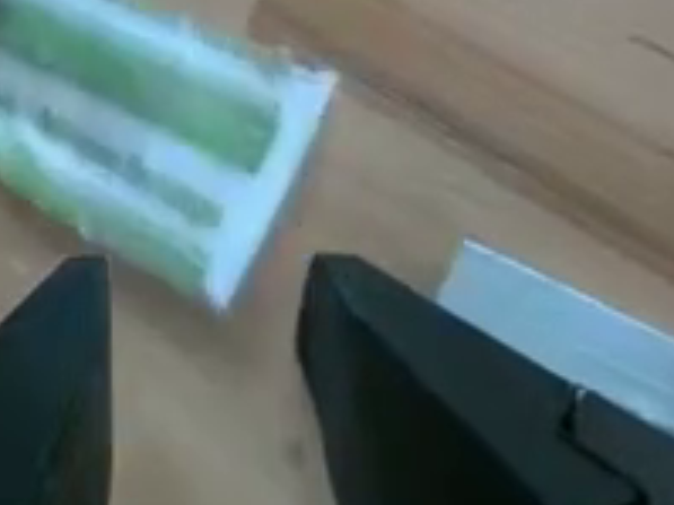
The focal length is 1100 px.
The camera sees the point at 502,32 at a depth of 0.098 metres.
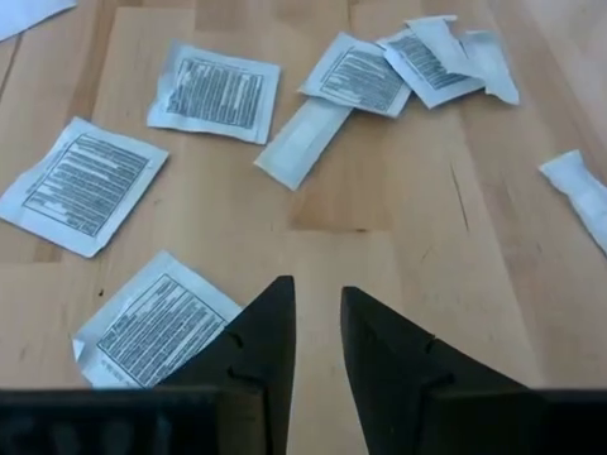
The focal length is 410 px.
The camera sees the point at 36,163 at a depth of 0.167 metres.
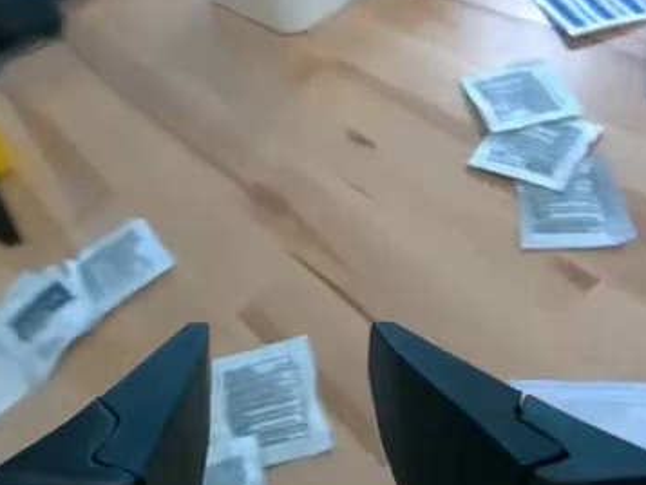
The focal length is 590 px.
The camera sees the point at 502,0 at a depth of 0.420 metres.
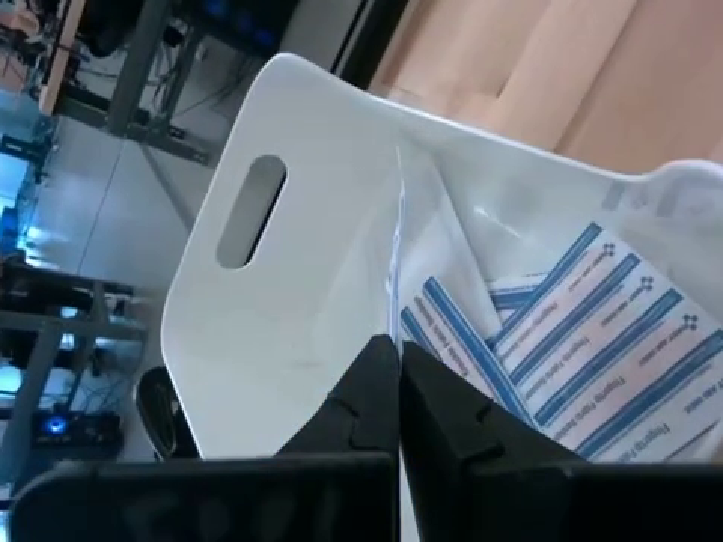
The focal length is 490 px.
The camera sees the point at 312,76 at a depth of 0.182 metres.
